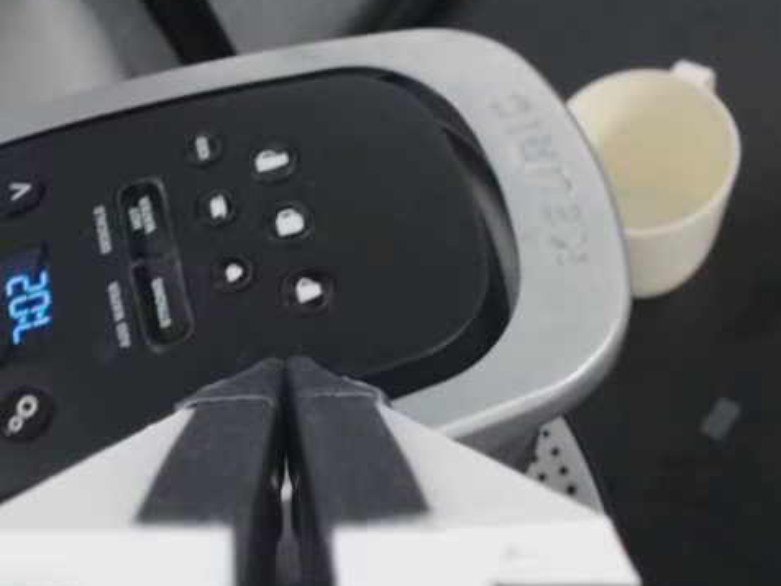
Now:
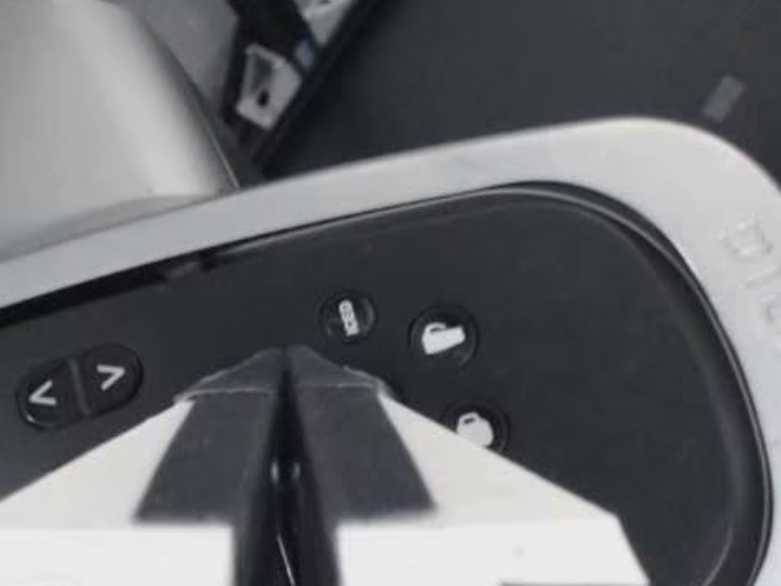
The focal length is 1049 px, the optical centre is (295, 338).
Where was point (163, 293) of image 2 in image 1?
[69, 137]
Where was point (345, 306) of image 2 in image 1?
[201, 140]
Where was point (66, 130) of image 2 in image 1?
[21, 63]
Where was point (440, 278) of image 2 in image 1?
[275, 123]
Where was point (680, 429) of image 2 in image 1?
[447, 220]
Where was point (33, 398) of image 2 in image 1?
out of view
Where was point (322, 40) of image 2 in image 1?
hidden
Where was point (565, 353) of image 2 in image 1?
[363, 171]
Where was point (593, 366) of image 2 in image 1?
[384, 179]
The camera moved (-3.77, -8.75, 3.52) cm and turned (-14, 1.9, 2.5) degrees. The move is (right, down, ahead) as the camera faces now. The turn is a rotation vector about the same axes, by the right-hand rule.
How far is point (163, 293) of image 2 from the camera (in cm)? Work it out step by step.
Same point in image 1: (69, 137)
Lens distortion: small
Without the rotation = (69, 137) rotated by (14, -1.9, -2.5) degrees = (-3, -138)
Parallax in y = -138 − 293 = -431 px
Pixels from centre = -138 − 338 = -476 px
Depth = (focal length × move down − pixels from centre × move ahead) / parallax = (1049 × (-8.75) − (-476) × 3.52) / (-431) = (-9178.75 − (-1675.52)) / (-431) = -7503.23 / (-431) = 17.4 cm
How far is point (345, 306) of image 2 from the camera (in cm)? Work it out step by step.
Same point in image 1: (201, 140)
Lens distortion: small
Without the rotation = (201, 140) rotated by (14, -1.9, -2.5) degrees = (141, -140)
Parallax in y = -140 − 306 = -446 px
Pixels from centre = -140 − 338 = -478 px
Depth = (focal length × move down − pixels from centre × move ahead) / parallax = (1049 × (-8.75) − (-478) × 3.52) / (-446) = (-9178.75 − (-1682.56)) / (-446) = -7496.19 / (-446) = 16.8 cm
